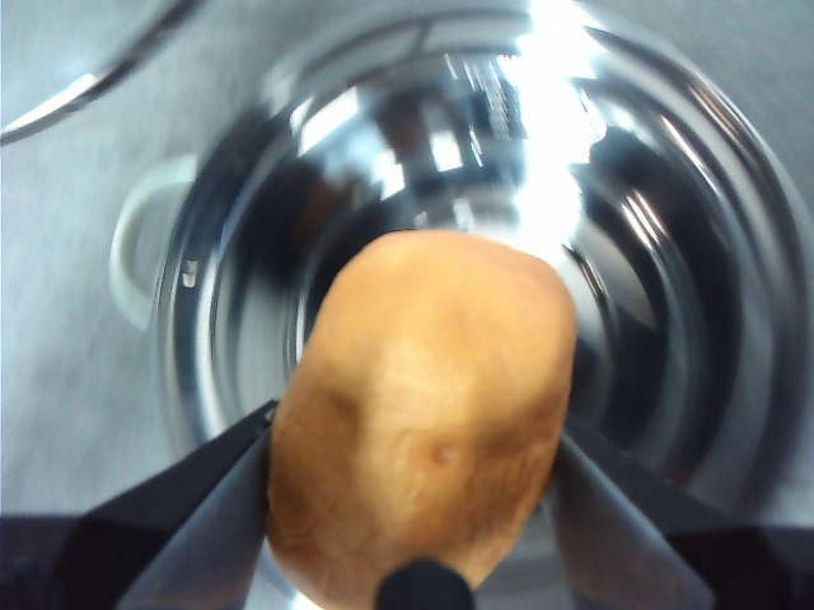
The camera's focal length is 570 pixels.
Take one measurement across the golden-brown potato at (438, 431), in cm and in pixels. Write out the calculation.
Actual size ≈ 4.7 cm
Edge pixels: (285, 393), (554, 460)
Size in the image = sqrt((554 - 285)^2 + (460 - 393)^2) = 277 px
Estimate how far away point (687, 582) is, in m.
0.063
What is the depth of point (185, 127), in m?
0.407
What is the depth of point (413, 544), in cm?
8.3
